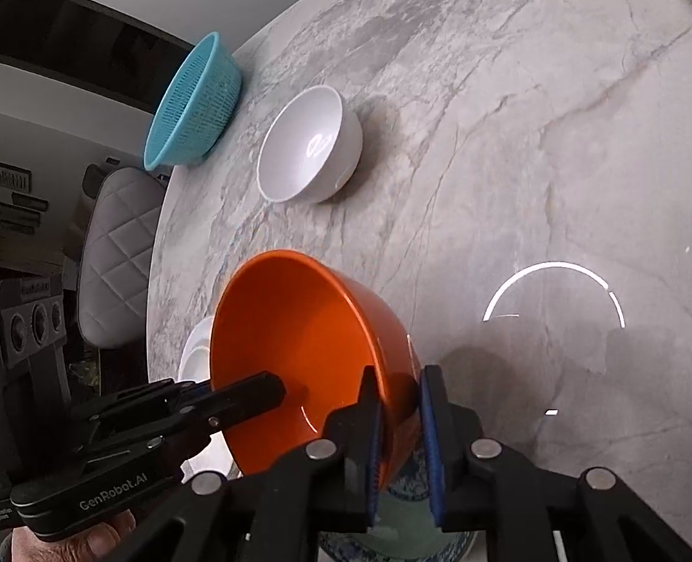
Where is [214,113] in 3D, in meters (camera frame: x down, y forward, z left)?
(-0.248, 0.503, 0.205)

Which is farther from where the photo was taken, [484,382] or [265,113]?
[265,113]

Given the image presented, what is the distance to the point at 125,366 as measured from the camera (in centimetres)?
305.3

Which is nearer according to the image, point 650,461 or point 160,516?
point 160,516

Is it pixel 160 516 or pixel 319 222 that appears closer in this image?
pixel 160 516

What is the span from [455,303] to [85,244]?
0.998 m

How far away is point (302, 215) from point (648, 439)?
33.1 cm

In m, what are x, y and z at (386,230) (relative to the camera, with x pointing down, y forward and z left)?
(-0.038, 0.283, -0.031)

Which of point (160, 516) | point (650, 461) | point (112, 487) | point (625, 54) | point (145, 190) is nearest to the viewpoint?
point (160, 516)

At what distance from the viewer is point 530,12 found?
0.218 m

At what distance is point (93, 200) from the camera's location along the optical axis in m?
2.064

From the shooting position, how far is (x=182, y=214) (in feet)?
1.994

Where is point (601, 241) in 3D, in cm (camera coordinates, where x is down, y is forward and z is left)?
(-2.3, 17.2, -14.0)

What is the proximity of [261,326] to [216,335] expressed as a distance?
0.023 metres

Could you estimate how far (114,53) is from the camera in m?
2.712

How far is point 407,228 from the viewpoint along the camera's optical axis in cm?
26.8

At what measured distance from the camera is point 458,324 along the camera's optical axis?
228 millimetres

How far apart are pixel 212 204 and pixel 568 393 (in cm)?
50.2

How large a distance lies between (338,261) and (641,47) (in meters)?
0.290

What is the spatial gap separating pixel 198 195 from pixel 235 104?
15.7 centimetres

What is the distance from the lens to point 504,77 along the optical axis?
0.752ft

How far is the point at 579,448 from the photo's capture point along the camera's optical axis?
161 millimetres

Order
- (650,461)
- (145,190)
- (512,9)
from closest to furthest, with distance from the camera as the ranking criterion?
(650,461) < (512,9) < (145,190)
